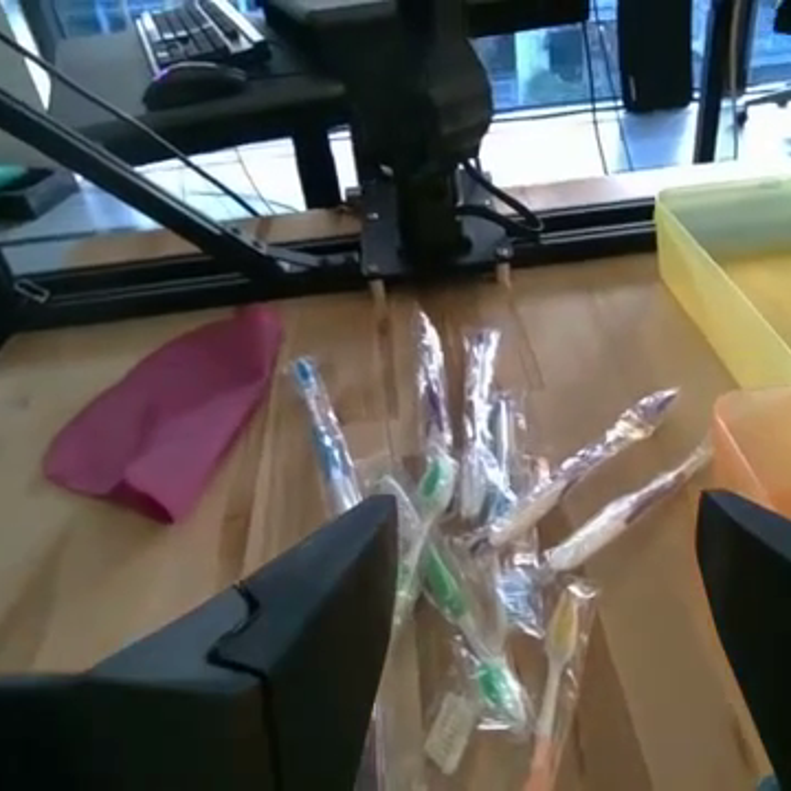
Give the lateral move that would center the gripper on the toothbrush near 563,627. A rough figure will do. 2 cm right
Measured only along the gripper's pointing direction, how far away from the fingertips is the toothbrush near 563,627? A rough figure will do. roughly 16 cm
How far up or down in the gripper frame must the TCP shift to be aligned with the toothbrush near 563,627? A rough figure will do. 15 cm down
